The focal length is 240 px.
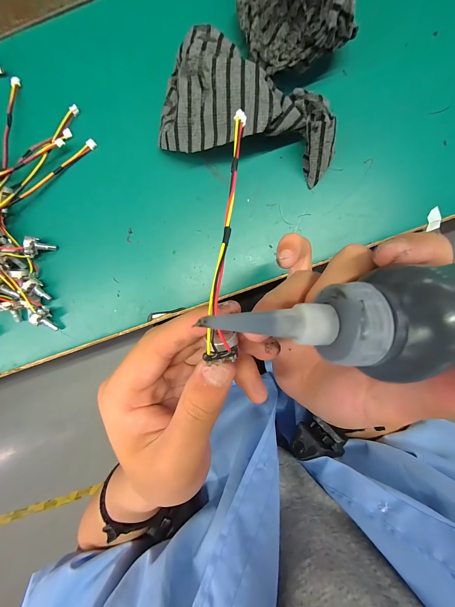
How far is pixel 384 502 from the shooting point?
0.625ft

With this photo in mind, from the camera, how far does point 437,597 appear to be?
145 millimetres

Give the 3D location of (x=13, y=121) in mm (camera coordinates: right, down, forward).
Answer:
(-204, -174, 229)

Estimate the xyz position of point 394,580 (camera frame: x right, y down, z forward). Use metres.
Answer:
(0.112, 0.185, 0.161)

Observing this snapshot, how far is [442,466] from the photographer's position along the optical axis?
8.61 inches

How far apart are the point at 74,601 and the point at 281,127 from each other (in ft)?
1.467

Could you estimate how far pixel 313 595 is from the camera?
15.3cm

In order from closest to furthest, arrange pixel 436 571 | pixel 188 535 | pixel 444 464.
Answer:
pixel 436 571, pixel 188 535, pixel 444 464

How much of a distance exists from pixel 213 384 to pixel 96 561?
0.884ft

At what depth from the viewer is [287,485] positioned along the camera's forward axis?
9.34 inches

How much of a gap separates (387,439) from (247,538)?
191 millimetres

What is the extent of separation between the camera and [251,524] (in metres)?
0.174

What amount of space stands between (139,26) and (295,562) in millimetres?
470

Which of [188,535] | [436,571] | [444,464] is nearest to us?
[436,571]

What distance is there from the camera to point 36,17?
0.228 meters

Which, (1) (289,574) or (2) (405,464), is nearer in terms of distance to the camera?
(1) (289,574)

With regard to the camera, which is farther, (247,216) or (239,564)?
(247,216)

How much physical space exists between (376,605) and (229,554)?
90 mm

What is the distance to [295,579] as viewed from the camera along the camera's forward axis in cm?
16.0

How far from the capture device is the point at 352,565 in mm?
167

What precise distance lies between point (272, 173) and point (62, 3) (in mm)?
252

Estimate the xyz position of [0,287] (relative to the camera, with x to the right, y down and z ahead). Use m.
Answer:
(-0.211, -0.015, 0.223)

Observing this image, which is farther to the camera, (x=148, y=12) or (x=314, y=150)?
(x=148, y=12)
